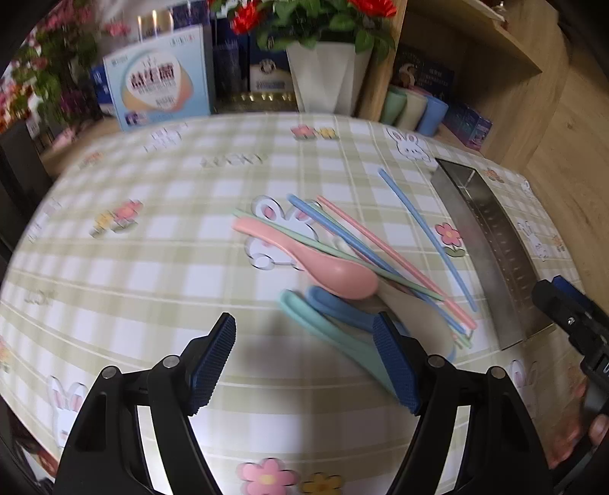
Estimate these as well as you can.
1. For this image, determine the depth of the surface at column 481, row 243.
Approximately 21.4 cm
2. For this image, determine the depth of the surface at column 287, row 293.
Approximately 19.4 cm
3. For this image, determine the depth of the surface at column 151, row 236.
Approximately 21.5 cm
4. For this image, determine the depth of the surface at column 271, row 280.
Approximately 20.1 cm
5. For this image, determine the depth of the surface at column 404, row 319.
Approximately 17.2 cm
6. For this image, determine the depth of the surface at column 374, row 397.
Approximately 14.9 cm
